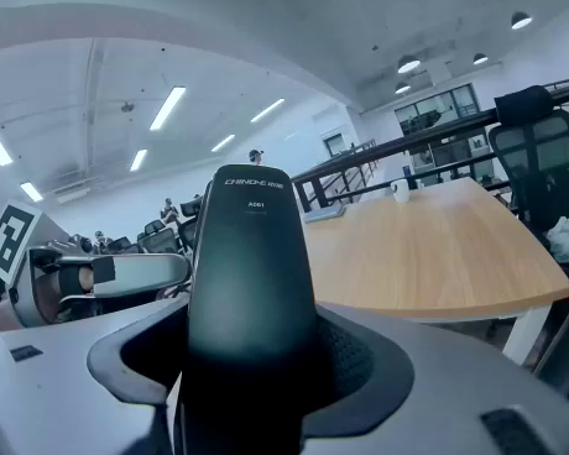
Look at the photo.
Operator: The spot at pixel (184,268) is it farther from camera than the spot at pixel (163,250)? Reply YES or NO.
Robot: NO
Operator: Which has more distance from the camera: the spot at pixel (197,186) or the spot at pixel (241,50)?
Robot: spot at pixel (197,186)
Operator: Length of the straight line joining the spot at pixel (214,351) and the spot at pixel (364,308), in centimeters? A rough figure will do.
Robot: 39
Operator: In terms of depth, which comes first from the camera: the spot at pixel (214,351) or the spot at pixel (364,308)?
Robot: spot at pixel (214,351)
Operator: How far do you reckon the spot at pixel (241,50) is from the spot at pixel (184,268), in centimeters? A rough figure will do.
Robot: 181
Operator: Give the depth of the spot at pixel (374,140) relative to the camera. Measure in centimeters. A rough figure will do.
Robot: 559
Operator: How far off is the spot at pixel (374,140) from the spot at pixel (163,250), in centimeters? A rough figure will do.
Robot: 657
